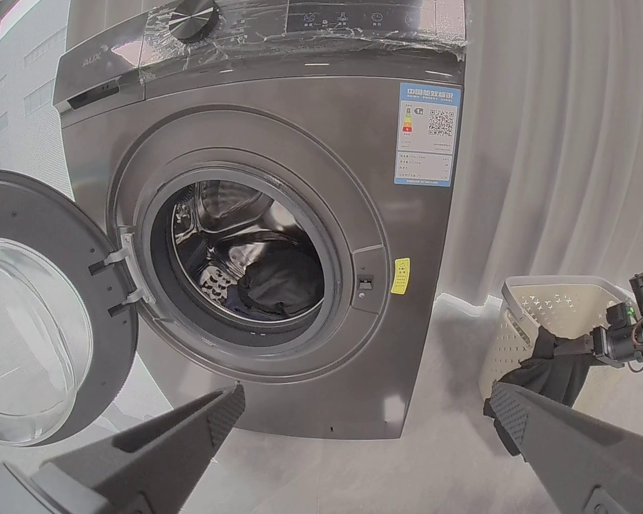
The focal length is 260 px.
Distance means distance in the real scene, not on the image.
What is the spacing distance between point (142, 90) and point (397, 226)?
364mm

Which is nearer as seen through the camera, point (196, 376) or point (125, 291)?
point (125, 291)

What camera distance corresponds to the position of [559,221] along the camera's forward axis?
0.754m

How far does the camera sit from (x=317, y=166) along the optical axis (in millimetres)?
292

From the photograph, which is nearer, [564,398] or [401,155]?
[401,155]

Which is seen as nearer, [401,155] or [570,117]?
[401,155]

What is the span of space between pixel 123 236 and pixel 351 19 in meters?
0.442

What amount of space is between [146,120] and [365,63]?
275 millimetres

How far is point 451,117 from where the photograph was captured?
237 mm

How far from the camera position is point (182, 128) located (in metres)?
0.291

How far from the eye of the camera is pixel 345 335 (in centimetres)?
39.9

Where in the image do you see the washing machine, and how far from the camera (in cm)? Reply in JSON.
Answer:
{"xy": [282, 90], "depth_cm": 25.2}

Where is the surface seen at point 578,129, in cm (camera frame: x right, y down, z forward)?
(87.3, -45.4, 58.9)

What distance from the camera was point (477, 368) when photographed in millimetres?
702

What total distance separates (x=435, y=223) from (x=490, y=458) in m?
0.608

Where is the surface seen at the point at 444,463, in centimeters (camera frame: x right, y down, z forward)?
(26.8, 48.7, 46.8)

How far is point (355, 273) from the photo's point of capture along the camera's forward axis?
349mm

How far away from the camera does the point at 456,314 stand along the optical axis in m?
0.952
